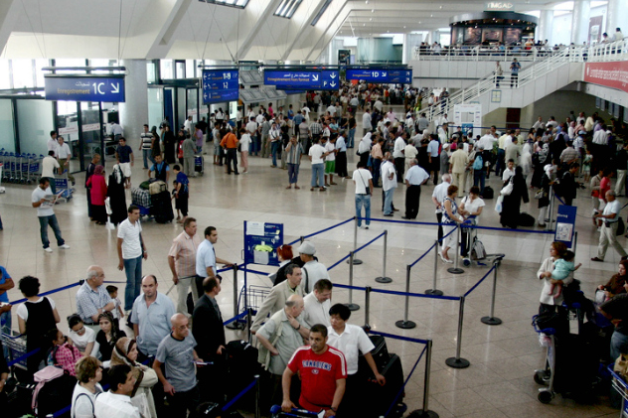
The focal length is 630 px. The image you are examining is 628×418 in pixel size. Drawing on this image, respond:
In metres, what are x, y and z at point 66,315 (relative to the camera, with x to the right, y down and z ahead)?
(-3.69, 1.58, 9.14)

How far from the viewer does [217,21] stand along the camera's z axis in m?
30.8

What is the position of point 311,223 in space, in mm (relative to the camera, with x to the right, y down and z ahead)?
(-67, 359, 14930)

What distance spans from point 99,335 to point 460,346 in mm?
4485

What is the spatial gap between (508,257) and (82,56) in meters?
17.7

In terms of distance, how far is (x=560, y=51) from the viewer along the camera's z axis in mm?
32946

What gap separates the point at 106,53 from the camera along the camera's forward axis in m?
24.1

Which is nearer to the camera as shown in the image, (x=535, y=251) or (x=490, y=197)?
(x=535, y=251)

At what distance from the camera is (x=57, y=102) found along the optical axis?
20418 mm

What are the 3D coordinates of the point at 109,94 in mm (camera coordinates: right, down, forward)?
(-5416, -3024, 16541)

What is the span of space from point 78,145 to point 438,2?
33.1 metres

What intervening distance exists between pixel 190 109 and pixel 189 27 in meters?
3.61

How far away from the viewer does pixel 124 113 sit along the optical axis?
25036 millimetres

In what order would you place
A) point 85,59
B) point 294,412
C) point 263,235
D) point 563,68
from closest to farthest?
point 294,412 < point 263,235 < point 85,59 < point 563,68

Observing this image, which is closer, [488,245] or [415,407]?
[415,407]

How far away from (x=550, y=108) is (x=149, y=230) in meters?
28.2

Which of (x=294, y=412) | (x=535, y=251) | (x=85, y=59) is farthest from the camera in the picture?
(x=85, y=59)

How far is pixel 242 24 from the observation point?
33.5 meters

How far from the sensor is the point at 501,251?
43.7 feet

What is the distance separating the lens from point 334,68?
89.5 feet

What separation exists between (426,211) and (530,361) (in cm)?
897

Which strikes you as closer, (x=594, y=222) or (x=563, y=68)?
(x=594, y=222)

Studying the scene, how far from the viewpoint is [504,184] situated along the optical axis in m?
17.2
